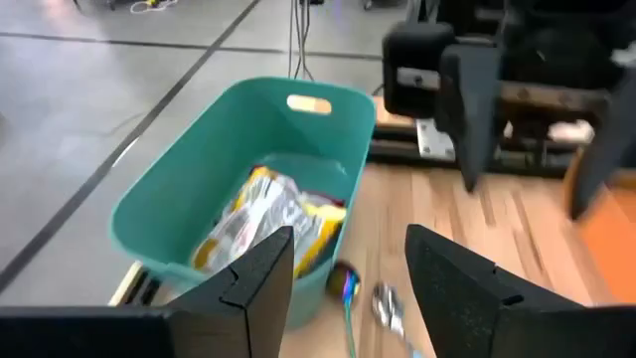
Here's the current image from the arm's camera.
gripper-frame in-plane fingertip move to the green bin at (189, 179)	0.150 m to the left and 0.058 m down.
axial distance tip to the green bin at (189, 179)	0.224 m.
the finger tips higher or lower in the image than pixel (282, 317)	Higher.
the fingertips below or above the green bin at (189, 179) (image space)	Below.
